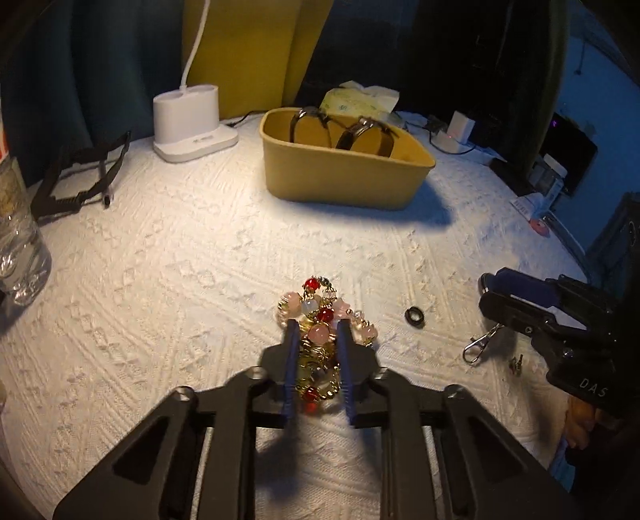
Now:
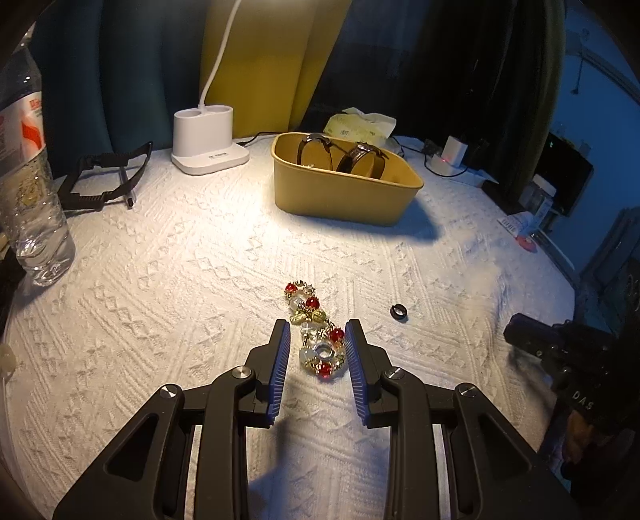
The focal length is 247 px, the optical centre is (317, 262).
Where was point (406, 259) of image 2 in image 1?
[419, 249]
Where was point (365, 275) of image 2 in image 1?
[375, 272]
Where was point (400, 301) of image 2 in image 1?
[415, 303]
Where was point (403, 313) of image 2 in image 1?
[419, 317]
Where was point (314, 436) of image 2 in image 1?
[320, 472]
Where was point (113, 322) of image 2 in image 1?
[89, 345]
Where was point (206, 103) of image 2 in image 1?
[188, 83]
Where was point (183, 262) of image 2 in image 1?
[161, 267]
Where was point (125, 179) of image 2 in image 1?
[103, 174]
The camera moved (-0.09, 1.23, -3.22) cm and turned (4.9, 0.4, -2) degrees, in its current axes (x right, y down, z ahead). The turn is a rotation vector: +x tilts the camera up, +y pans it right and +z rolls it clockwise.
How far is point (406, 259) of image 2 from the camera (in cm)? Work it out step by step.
Match in image 1: (419, 249)
Lens distortion: too large to triangulate
Depth ≈ 22.9 cm
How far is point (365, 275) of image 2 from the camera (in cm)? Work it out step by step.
Match in image 1: (375, 272)
Lens distortion: small
Without the rotation = (375, 272) rotated by (-4.9, -0.4, 2) degrees = (373, 295)
Disparity in y = 295 - 275 = 20 px
Pixels from centre = 295 - 262 = 33 px
Depth = (focal length · move down - pixels from centre · move ahead) / disparity = (247 · 1.23 - 33 · (-3.22)) / 20 = (303.81 - (-106.26)) / 20 = 410.07 / 20 = 20.5 cm
